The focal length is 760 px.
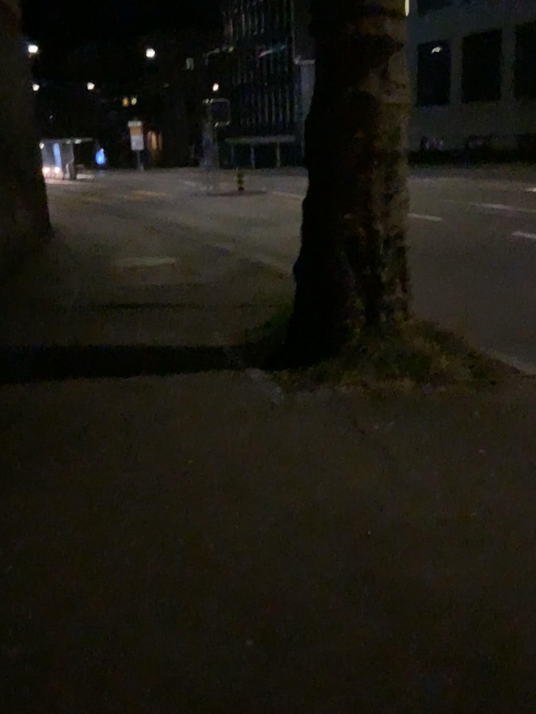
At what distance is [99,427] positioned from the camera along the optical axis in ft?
13.3

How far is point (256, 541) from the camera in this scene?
2.95m

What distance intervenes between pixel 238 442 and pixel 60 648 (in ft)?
5.44

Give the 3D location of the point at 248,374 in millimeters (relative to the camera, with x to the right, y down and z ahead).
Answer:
(-121, 111, 4851)

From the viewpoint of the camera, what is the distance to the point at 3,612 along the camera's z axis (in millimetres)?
2508

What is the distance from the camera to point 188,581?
2.69 m

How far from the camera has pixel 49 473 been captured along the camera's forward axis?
11.5ft

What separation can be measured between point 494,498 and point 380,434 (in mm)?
751

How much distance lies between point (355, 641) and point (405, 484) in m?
1.12

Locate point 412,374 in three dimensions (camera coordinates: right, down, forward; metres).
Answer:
(0.87, 0.10, 4.62)

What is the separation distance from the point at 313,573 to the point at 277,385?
6.48 ft

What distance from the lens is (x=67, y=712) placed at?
2.09m

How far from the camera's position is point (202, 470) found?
355 cm

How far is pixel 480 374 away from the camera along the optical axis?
4730 millimetres

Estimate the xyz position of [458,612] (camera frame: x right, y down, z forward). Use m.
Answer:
(0.62, 0.83, 2.52)

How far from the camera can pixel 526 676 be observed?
2.23 meters
